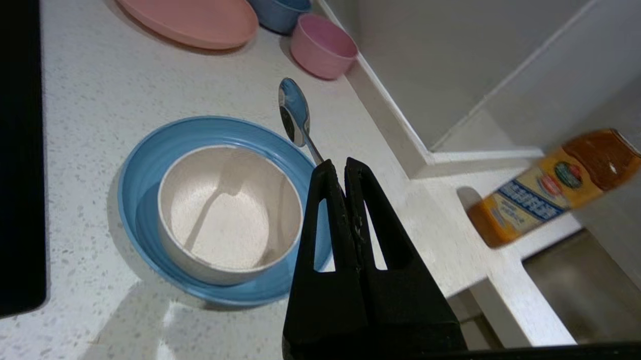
estimated depth of pixel (178,314)	24.5 centimeters.
lens-to-pixel (424,197) distance	49.3 centimeters.
pixel (106,46) compared to pixel (411,117), nearer	Pixel (106,46).
range pixel (388,125) to pixel (178,314)	39.9 centimeters.
distance from pixel (424,197) to pixel (106,46)	45.4 centimeters.
depth reading for pixel (354,149)	48.1 centimeters.
